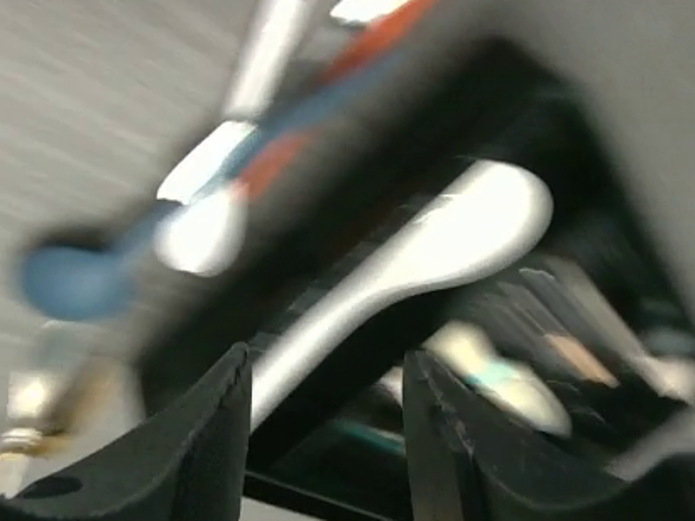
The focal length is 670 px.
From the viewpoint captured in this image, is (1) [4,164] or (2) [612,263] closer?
(1) [4,164]

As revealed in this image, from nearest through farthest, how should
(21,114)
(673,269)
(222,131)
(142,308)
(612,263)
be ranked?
(21,114) → (222,131) → (142,308) → (612,263) → (673,269)

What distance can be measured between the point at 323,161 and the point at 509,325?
15.4cm

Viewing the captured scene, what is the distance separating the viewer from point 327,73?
25.1 centimetres

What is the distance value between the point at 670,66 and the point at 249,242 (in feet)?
0.69

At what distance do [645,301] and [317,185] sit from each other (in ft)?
0.71

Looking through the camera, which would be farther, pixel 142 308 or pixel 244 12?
pixel 142 308

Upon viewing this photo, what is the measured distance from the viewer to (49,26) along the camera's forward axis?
0.683ft

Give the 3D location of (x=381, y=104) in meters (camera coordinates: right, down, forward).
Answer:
(0.014, -0.062, 0.268)

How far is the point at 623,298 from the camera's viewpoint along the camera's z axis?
374 millimetres

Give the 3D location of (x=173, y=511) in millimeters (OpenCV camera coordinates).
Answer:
(-19, 27, 71)

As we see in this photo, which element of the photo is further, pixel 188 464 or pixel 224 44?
pixel 224 44

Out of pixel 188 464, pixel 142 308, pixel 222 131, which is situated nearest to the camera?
pixel 188 464

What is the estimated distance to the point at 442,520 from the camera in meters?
0.09

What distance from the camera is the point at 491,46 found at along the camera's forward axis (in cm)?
26.9

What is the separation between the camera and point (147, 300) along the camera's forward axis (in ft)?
0.94

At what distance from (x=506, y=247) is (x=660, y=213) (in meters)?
0.15

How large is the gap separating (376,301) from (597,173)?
120mm

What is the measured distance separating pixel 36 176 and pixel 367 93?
12.7 centimetres

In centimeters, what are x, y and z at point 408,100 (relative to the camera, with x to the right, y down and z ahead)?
(2.5, -6.5, 27.1)

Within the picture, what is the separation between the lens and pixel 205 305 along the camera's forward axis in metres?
0.30

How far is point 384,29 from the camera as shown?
0.808ft

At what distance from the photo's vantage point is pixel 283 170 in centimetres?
27.1
